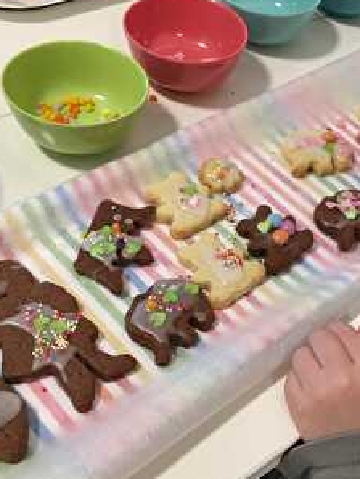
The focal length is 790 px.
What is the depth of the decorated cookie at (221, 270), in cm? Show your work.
Opposite edges: (198, 234), (246, 295)
Physical span: about 7.5 cm
Span in pixels = sqrt((246 - 198)^2 + (295 - 234)^2) = 78 px
Distance = focal length * physical span / span in pixels = 790 * 7.5 / 78 = 76.0 cm
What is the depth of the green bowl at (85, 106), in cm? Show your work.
Opposite edges: (3, 94), (151, 94)
Physical span: about 16.2 cm
Span in pixels = 151 - 3 = 148 px
Distance = focal length * physical span / span in pixels = 790 * 16.2 / 148 = 86.5 cm
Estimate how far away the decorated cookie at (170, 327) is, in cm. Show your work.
Opposite edges: (131, 339), (204, 285)
Physical span: about 8.0 cm
Span in pixels = sqrt((204 - 131)^2 + (339 - 285)^2) = 91 px
Distance = focal length * physical span / span in pixels = 790 * 8.0 / 91 = 69.5 cm
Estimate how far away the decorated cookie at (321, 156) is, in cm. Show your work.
Opposite edges: (283, 162), (349, 146)
Physical span: about 7.8 cm
Span in pixels = sqrt((349 - 283)^2 + (162 - 146)^2) = 68 px
Distance = focal length * physical span / span in pixels = 790 * 7.8 / 68 = 90.6 cm
